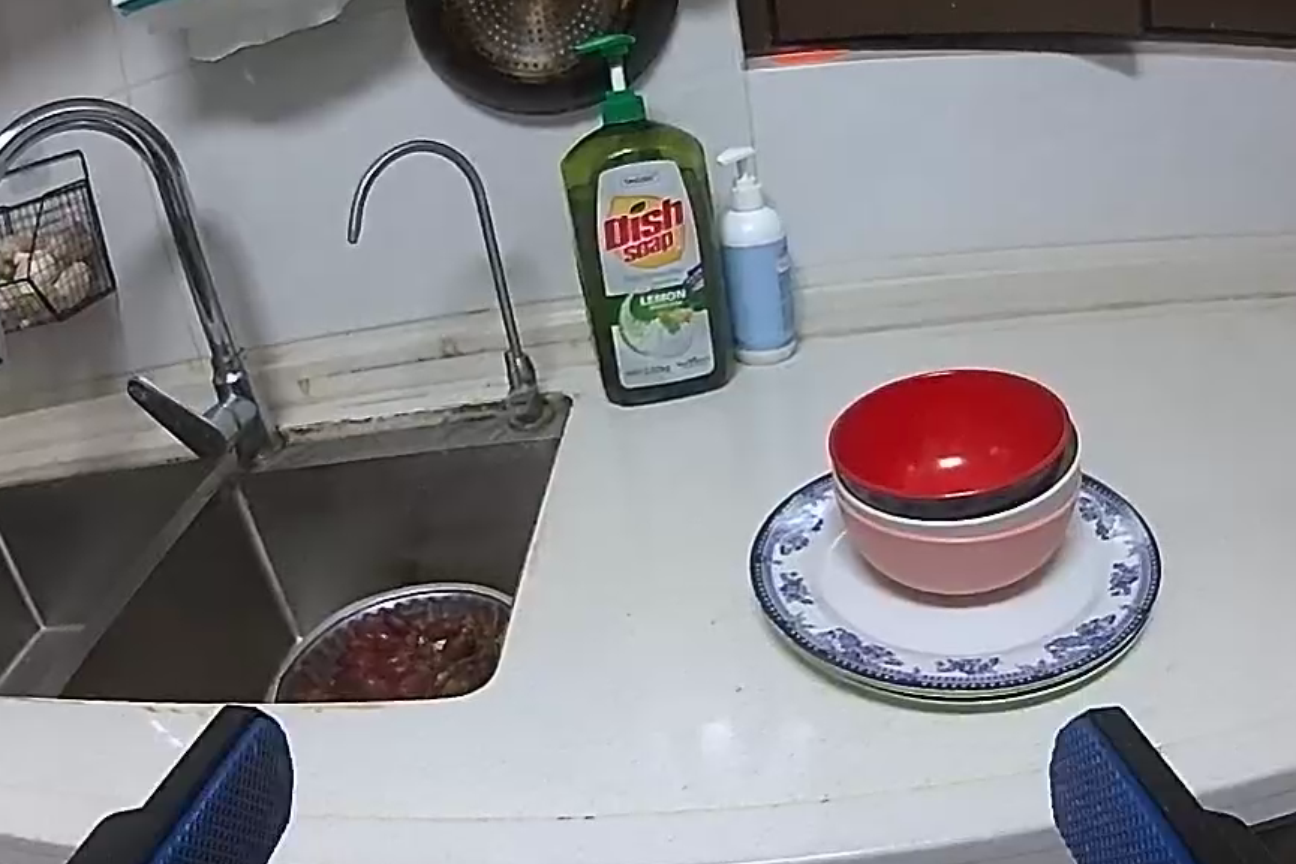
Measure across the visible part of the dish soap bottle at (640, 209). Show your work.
True size ≈ 29.0 cm
Edges: (611, 35), (673, 397)
Apparent size = √((673 − 611)² + (397 − 35)²) = 367 px
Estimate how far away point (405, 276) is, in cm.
82.6
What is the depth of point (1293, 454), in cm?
53.0
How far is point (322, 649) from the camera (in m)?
0.753
